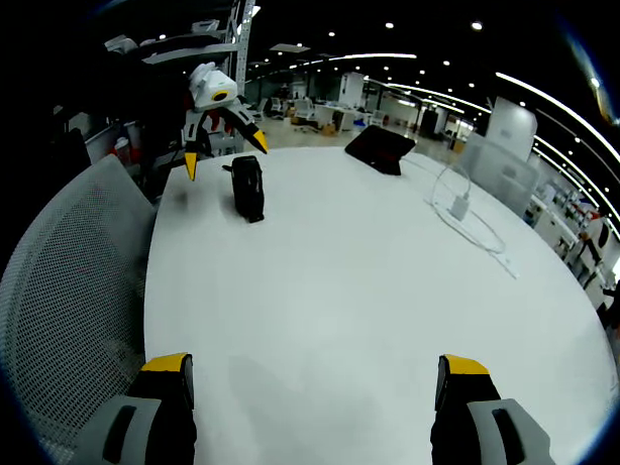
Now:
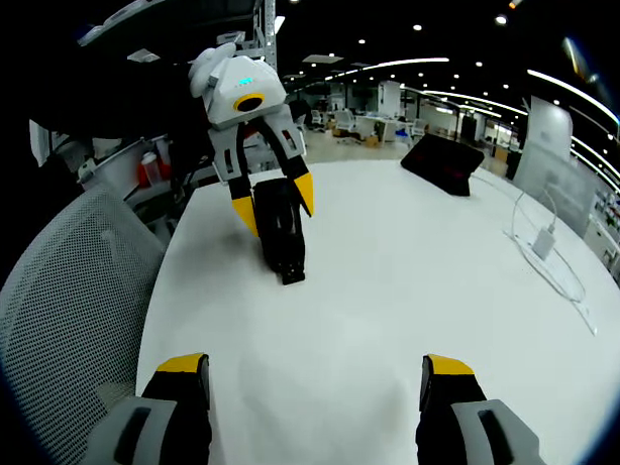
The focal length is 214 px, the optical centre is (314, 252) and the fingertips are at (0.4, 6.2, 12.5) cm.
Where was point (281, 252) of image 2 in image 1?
[248, 203]
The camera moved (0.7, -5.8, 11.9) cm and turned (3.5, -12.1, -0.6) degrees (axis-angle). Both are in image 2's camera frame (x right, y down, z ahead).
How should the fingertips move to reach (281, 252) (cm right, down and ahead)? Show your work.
Match in image 1: (248, 203)
Lens distortion: too large to triangulate
Depth by eye ≈ 21.4 cm
Right of the camera = (x − centre x) × depth / focal length = (281 − 314) × 21.4 / 214 = -3.3 cm
Down from the camera = (y − centre y) × depth / focal length = (252 − 252) × 21.4 / 214 = 0.0 cm
Offset = (right, down, depth) − fingertips = (-3.3, 0.0, 21.4) − (0.4, 6.2, 12.5) = (-3.7, -6.2, 8.9) cm
If I closed now, would that point be between the fingertips? no
